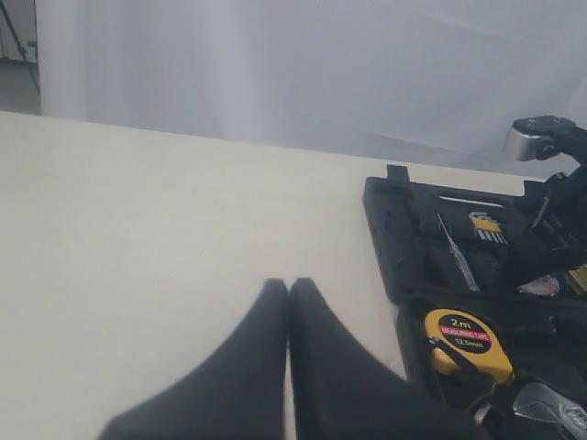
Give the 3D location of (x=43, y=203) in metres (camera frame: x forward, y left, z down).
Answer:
(0.465, 0.253, 0.003)

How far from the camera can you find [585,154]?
385mm

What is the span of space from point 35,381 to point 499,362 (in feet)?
1.053

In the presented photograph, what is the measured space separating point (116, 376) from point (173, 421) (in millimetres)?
290

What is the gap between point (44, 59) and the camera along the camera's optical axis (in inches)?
33.76

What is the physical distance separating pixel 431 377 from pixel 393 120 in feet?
2.594

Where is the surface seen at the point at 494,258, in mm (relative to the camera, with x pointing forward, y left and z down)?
(477, -213, 61)

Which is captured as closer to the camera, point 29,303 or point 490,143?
point 29,303

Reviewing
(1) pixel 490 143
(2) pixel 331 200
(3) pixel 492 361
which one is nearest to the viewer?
(3) pixel 492 361

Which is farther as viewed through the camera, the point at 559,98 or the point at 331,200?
the point at 559,98

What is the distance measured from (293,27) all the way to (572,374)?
76.7 centimetres

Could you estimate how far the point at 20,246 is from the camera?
1.331ft

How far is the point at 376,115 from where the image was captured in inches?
40.32

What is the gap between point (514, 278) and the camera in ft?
1.413

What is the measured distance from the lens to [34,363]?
0.309 m

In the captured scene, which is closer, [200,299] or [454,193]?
[200,299]

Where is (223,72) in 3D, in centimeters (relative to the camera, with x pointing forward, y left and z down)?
(93.2, 14.1, -26.1)

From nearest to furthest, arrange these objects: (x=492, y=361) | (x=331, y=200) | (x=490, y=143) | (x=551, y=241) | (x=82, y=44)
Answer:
(x=492, y=361) → (x=551, y=241) → (x=331, y=200) → (x=82, y=44) → (x=490, y=143)

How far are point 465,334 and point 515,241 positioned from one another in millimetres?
133

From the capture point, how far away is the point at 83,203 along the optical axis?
0.475m

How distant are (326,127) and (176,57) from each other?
1.148 ft

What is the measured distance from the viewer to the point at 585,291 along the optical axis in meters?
0.453

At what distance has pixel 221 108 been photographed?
3.147 feet
